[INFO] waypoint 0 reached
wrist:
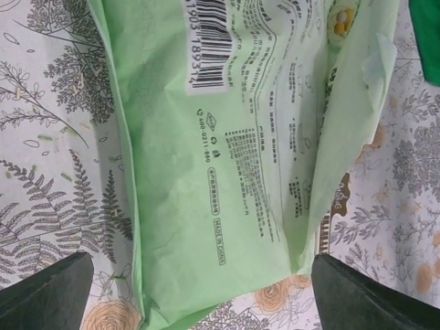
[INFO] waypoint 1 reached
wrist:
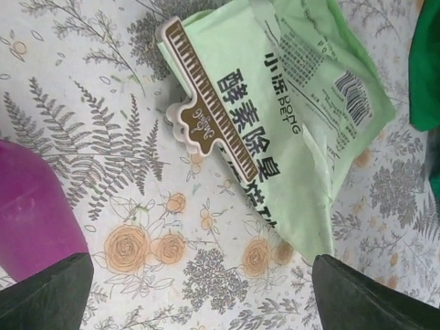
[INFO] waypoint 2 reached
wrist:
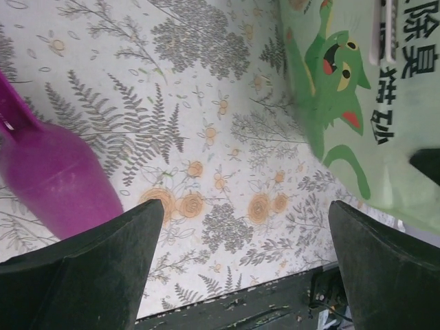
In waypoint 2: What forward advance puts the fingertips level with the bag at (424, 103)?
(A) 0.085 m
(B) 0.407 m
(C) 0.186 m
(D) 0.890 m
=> A
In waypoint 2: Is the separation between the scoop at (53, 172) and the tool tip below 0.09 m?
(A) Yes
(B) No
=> B
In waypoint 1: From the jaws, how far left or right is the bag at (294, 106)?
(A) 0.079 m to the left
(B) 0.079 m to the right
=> B
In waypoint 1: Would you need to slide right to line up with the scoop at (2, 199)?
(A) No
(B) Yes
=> A
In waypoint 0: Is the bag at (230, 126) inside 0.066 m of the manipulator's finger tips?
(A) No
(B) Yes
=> A
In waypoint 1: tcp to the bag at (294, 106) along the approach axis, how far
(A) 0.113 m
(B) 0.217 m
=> B
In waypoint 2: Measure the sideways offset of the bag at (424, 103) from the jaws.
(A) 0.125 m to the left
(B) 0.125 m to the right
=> B
